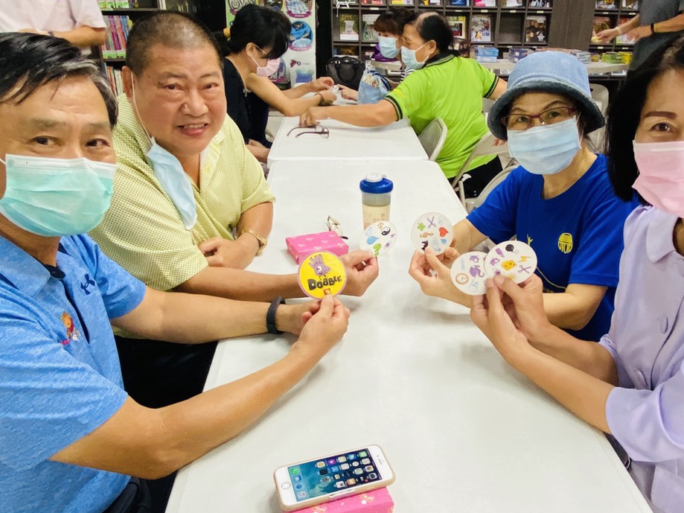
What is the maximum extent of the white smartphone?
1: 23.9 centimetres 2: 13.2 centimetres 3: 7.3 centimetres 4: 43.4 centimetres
2
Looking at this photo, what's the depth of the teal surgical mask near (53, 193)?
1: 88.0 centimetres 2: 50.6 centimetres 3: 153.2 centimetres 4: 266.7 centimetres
1
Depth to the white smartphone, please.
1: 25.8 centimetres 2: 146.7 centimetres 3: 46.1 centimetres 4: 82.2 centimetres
4
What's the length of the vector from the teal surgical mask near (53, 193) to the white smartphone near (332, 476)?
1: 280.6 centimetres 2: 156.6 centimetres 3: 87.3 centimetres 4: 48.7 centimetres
4
